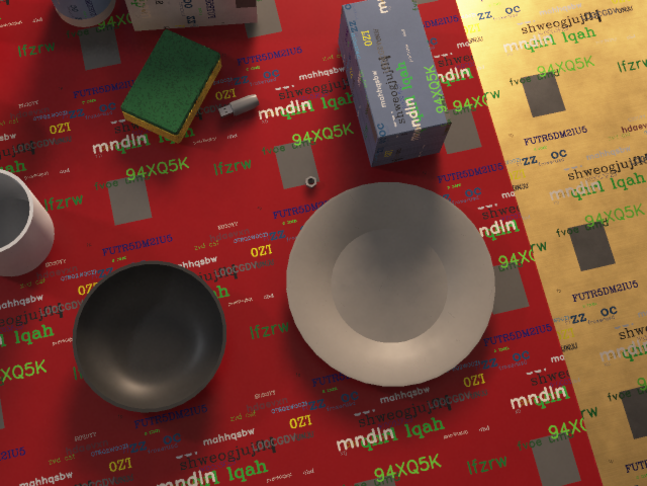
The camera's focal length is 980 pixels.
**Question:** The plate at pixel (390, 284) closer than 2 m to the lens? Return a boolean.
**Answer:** True

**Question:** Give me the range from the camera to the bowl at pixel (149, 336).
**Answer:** Around 0.854 m.

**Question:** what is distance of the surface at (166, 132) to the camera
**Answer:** Around 0.890 m.

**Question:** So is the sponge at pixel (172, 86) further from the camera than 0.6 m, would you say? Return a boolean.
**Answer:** True

